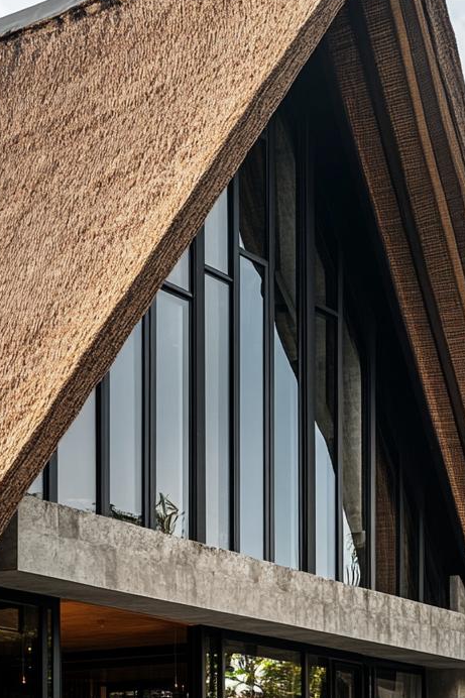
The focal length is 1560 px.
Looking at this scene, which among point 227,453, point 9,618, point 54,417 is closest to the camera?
point 54,417

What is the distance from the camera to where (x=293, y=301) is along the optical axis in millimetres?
15085

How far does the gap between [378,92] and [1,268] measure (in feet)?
18.5

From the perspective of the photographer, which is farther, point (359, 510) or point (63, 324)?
point (359, 510)

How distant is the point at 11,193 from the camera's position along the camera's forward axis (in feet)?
38.5

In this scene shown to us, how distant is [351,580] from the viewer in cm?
1541

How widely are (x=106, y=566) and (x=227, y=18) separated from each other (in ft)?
14.6

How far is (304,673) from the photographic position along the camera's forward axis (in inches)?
598

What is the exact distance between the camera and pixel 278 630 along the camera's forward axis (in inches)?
551

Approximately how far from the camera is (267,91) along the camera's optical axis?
11328 millimetres

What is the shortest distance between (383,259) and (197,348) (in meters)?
3.43

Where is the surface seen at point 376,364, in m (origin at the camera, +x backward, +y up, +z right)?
(-16.44, -0.16, 1.52)

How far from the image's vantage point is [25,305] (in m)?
10.4

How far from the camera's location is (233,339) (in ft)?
45.5

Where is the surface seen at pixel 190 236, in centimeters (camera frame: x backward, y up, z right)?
(-1061, 75, -28)

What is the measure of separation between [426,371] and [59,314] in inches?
265

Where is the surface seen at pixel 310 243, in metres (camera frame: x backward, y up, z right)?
(-15.40, 1.03, 0.76)

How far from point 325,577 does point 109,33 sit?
5.32 meters

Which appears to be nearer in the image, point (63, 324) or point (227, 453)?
point (63, 324)

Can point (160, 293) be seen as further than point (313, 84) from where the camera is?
No

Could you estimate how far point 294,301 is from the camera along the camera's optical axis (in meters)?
15.1

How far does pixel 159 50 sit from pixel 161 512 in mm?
3662

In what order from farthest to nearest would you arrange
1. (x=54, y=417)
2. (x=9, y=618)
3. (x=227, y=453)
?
(x=227, y=453) > (x=9, y=618) > (x=54, y=417)
